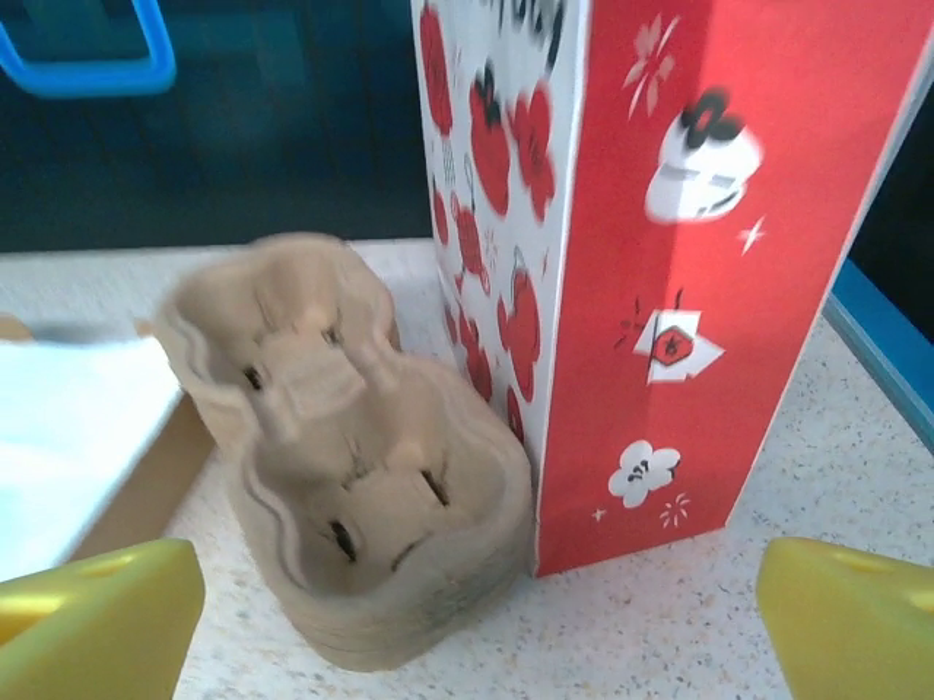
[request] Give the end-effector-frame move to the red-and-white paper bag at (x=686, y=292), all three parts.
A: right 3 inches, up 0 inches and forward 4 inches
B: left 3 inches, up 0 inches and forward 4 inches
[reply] A: right 3 inches, up 0 inches and forward 4 inches
